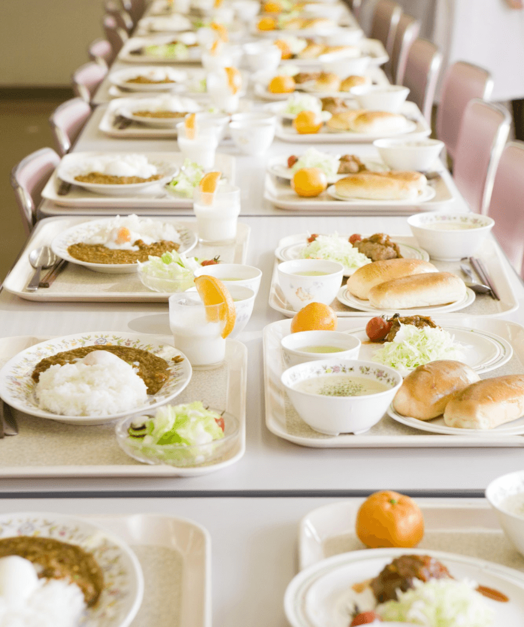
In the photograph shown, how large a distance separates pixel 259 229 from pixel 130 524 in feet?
3.68

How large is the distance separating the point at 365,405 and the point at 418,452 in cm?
10

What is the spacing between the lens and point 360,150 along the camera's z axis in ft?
8.21

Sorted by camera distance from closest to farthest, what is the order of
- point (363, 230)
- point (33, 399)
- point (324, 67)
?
point (33, 399) < point (363, 230) < point (324, 67)

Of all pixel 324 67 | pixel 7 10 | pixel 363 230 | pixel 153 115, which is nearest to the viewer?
pixel 363 230

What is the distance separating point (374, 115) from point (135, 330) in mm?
1583

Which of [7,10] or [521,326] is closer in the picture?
[521,326]

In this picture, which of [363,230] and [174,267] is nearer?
[174,267]

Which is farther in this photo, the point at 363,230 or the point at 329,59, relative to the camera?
the point at 329,59

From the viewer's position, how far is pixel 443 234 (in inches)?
63.6

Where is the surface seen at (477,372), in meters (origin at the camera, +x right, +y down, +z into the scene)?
(0.34, 0.09, 1.18)

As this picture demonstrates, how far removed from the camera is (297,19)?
15.7 ft

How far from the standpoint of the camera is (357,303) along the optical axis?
1.45 metres

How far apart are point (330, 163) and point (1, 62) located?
21.0 feet

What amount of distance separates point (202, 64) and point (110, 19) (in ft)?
5.79

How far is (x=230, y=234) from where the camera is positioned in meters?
1.76

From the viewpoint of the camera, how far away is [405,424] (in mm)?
1057

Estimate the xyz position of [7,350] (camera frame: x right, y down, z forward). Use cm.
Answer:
(-43, 6, 127)

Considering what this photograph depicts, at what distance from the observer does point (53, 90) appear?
7621 millimetres

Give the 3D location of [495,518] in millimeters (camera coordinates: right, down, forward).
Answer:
(267, 234, 870)

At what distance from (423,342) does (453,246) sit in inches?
20.0

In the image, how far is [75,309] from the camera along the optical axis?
1459mm

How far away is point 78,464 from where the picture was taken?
3.21ft
